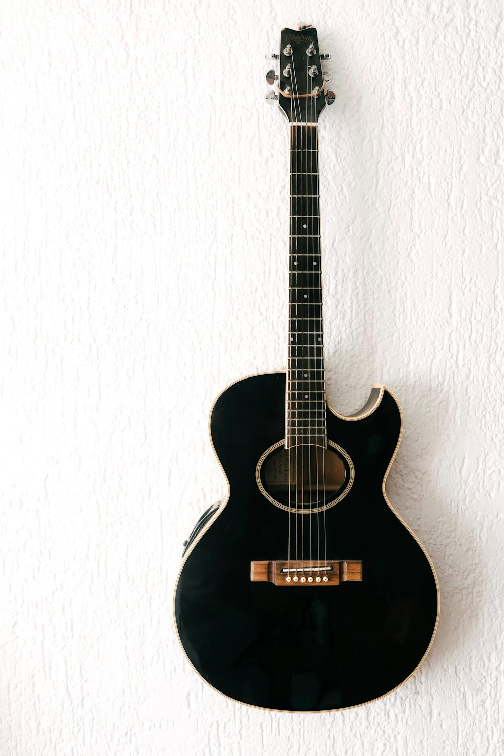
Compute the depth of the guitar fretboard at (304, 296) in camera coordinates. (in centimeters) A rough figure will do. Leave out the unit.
113

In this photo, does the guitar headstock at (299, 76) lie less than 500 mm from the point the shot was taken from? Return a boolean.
false

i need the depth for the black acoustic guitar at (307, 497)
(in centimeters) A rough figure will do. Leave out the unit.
113

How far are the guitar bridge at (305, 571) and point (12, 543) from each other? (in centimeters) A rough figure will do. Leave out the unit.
47

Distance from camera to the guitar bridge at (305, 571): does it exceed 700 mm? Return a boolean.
true

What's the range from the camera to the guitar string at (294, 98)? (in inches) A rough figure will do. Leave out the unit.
45

